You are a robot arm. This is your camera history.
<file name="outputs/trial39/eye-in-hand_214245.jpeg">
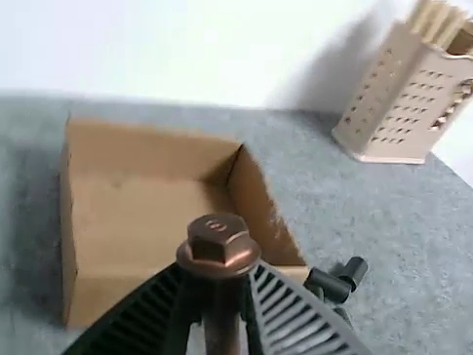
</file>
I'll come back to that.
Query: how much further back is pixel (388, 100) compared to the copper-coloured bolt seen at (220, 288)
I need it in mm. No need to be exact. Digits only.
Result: 421
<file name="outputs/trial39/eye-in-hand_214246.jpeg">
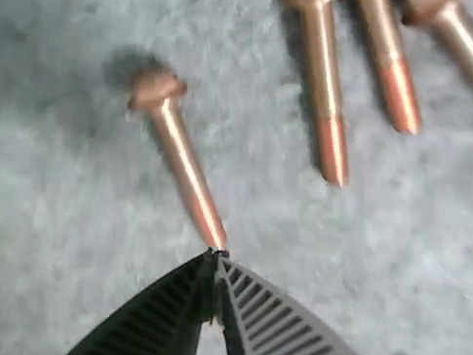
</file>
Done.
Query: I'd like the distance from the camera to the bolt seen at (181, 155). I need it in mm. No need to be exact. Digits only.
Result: 152
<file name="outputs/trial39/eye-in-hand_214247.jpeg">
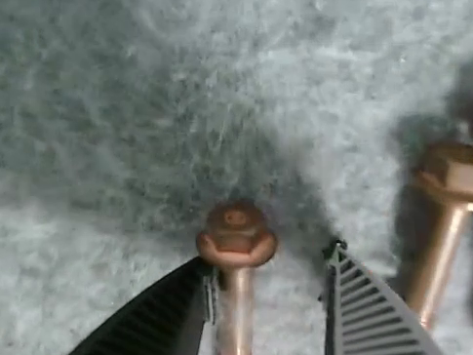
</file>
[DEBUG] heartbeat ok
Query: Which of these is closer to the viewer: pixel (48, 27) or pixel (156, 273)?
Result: pixel (48, 27)
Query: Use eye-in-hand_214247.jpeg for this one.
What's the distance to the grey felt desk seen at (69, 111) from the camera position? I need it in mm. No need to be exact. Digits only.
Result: 107
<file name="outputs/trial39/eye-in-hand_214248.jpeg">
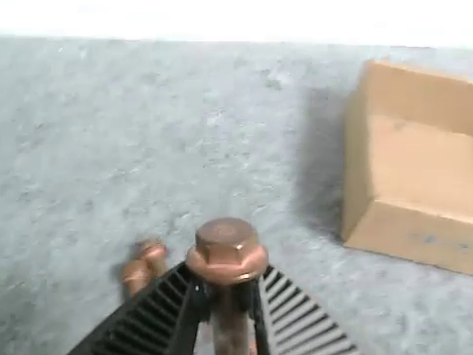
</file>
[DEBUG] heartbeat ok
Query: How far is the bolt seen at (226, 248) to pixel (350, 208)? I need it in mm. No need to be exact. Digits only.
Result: 209
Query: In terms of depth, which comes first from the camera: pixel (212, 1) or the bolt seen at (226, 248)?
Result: bolt seen at (226, 248)
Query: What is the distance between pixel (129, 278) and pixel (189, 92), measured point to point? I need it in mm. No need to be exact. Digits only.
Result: 193
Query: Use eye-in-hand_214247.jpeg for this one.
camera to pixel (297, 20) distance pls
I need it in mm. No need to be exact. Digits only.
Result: 98
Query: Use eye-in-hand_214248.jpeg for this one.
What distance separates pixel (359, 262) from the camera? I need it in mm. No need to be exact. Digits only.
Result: 298
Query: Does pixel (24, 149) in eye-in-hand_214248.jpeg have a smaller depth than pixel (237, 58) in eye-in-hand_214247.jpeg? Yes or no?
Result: No
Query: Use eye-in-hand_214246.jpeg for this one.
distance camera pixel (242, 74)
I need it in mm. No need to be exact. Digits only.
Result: 144
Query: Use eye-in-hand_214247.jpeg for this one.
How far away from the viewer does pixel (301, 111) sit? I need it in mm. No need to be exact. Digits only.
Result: 105
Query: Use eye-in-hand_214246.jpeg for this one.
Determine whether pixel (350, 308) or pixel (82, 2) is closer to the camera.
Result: pixel (82, 2)
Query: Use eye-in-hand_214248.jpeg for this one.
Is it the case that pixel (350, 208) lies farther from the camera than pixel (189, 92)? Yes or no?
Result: No
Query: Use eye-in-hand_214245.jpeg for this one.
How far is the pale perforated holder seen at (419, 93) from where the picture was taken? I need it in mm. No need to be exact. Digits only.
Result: 530
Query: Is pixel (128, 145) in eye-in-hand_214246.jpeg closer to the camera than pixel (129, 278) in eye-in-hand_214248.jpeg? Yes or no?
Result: Yes
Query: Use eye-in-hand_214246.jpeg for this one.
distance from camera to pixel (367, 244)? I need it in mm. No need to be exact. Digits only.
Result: 176
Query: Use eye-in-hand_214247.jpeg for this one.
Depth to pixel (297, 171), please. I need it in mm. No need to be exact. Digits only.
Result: 111
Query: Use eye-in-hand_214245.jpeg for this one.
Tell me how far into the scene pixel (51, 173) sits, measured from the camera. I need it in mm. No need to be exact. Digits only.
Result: 359
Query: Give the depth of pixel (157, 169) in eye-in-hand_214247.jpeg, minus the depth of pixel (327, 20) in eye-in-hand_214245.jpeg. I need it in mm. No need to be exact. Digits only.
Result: -434
